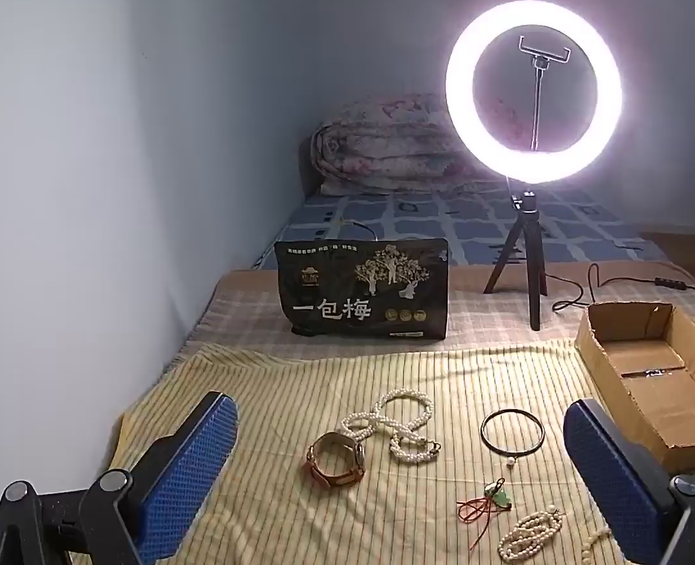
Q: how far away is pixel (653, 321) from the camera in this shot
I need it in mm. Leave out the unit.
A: 452
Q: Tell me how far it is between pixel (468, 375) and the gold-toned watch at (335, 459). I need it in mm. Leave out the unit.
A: 199
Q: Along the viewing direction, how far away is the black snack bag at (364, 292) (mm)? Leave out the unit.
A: 544
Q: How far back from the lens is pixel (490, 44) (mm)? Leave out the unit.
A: 413
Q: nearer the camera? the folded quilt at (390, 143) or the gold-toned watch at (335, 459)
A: gold-toned watch
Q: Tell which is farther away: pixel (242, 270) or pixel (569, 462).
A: pixel (242, 270)
